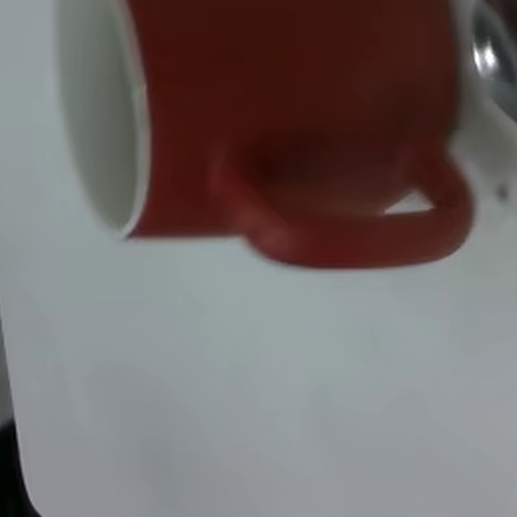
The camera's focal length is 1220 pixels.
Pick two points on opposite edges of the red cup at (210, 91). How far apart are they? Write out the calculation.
True size ≈ 10.9 cm
Edge pixels: (65, 107), (456, 66)
Apparent size = √((456 − 65)² + (107 − 66)²) = 393 px
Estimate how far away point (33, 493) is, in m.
0.92
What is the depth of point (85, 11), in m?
0.32
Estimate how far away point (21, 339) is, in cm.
87.4
